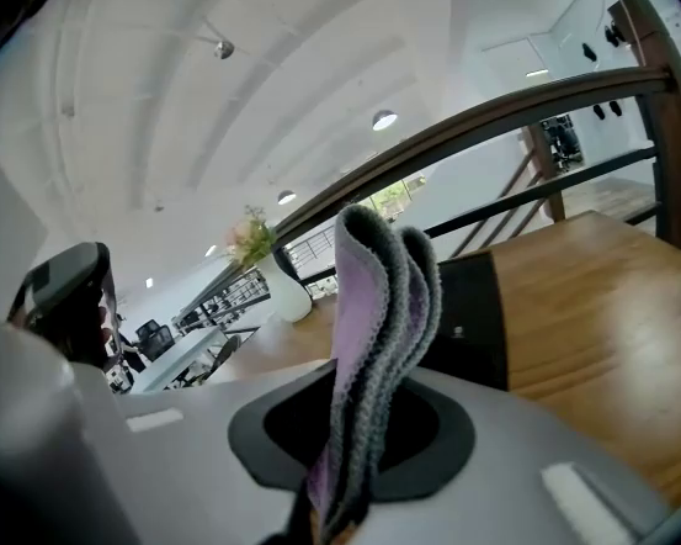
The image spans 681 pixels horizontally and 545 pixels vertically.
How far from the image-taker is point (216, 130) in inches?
115.79

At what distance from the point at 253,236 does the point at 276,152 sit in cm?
572.6

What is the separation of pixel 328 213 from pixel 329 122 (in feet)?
18.14

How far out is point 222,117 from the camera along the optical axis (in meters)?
2.73

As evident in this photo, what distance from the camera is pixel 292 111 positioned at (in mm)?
3466

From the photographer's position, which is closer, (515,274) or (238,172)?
(515,274)

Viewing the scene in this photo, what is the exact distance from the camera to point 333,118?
426.9cm

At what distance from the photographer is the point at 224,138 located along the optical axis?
3.32m

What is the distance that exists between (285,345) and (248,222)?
315 mm

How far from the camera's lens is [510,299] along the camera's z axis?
0.19m

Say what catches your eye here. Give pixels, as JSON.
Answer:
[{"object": "phone", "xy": [471, 322]}, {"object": "cloth", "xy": [378, 364]}]

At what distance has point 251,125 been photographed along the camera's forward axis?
131.57 inches

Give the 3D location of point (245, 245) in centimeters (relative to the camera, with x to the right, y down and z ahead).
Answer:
(-23.2, -6.4, 43.4)

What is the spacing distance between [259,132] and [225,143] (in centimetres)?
81.8

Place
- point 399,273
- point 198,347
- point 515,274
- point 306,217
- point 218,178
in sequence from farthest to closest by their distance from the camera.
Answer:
point 218,178 → point 198,347 → point 306,217 → point 515,274 → point 399,273

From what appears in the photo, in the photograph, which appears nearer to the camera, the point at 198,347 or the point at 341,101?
the point at 198,347

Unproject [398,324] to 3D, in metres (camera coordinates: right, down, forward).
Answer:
(0.023, 0.021, 0.072)

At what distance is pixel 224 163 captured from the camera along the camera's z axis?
4.11 metres
